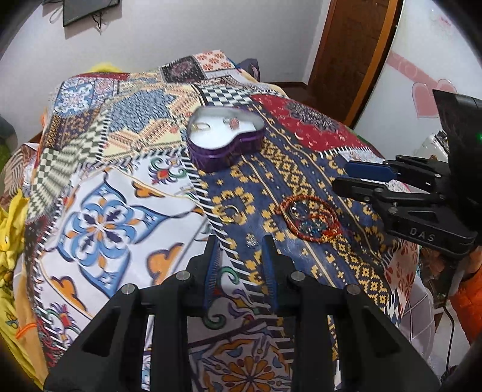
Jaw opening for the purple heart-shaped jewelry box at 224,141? 90 mm
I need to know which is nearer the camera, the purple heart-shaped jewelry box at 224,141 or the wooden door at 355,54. The purple heart-shaped jewelry box
